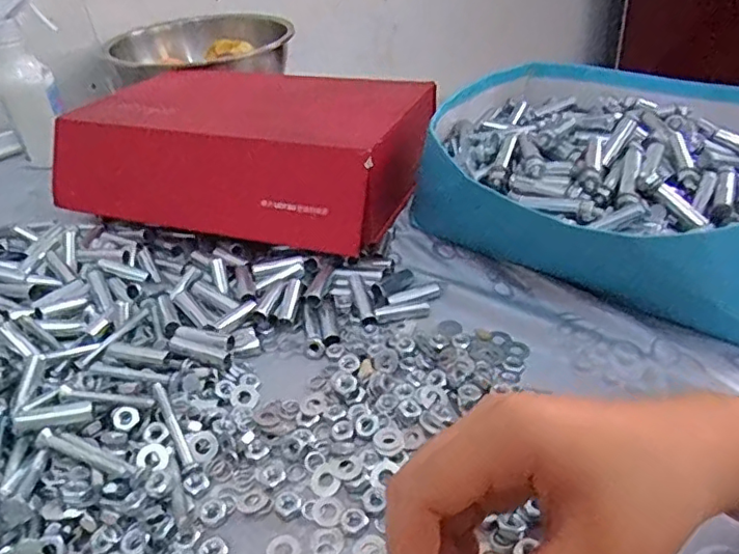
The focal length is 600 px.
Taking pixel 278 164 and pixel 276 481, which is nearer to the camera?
pixel 276 481

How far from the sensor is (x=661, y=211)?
1.290ft

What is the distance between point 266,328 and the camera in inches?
16.45

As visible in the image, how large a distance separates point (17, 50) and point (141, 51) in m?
0.172

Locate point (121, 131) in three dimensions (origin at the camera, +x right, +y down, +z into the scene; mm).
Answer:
(-206, -122, 500)

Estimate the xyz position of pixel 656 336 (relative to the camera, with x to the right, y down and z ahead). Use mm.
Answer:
(178, 37, 372)

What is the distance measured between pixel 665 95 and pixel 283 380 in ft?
1.392

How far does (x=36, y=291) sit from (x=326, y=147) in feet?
0.808

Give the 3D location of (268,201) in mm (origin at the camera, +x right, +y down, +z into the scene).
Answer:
(-79, -59, 466)

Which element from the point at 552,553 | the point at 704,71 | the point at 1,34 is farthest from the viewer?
the point at 704,71

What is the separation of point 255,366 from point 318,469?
0.318ft

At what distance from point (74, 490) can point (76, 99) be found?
65.6 cm

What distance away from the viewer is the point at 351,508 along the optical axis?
300 millimetres

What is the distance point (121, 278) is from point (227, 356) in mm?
129

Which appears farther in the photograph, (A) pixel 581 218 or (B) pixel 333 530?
(A) pixel 581 218

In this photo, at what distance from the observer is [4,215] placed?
578mm

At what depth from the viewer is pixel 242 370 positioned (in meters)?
0.383

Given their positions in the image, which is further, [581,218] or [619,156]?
[619,156]

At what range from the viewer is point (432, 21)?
135.2 centimetres

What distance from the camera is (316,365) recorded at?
388mm

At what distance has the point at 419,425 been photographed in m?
0.331

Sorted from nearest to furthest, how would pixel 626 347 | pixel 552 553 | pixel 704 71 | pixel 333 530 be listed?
pixel 552 553, pixel 333 530, pixel 626 347, pixel 704 71

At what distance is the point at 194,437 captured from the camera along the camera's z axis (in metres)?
0.336
